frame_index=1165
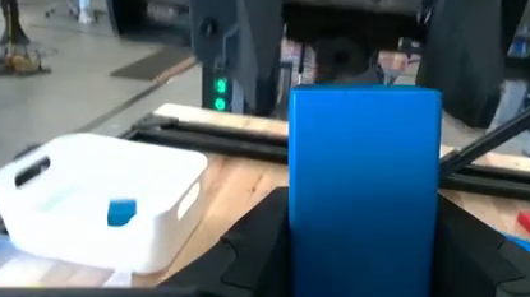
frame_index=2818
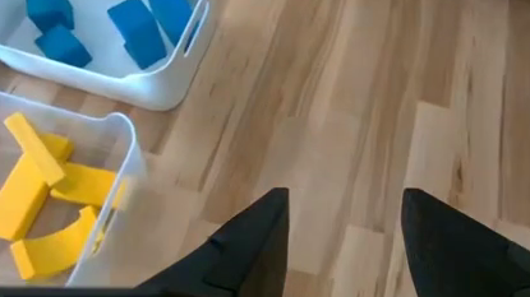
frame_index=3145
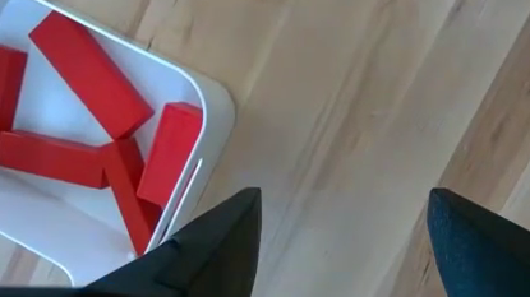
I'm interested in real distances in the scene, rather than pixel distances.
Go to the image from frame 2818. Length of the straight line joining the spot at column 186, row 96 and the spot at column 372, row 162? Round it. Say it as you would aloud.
nineteen centimetres
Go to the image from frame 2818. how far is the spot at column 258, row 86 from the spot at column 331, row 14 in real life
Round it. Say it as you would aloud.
twelve centimetres
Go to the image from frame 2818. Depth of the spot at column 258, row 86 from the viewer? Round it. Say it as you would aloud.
forty-one centimetres
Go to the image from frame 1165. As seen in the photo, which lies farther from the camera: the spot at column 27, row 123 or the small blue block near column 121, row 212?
the spot at column 27, row 123
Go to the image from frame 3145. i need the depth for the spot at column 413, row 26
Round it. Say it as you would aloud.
twenty-five centimetres
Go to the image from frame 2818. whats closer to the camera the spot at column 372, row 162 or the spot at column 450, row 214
the spot at column 450, row 214
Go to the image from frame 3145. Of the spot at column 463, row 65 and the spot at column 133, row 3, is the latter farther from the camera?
yep
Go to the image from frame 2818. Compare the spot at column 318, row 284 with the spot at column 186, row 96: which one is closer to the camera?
the spot at column 318, row 284
